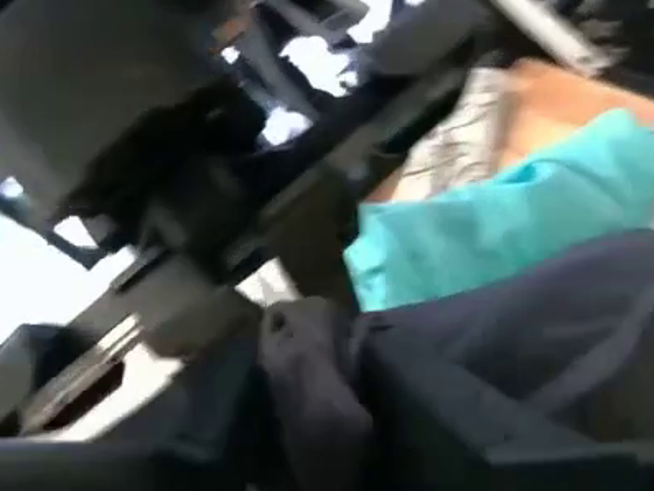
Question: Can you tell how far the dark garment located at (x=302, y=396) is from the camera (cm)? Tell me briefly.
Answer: The range from the camera to the dark garment located at (x=302, y=396) is 8.3 cm.

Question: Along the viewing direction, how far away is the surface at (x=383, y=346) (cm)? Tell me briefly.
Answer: From the lens, the surface at (x=383, y=346) is about 9.0 cm away.

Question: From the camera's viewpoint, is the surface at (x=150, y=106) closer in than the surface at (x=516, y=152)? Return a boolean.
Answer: True

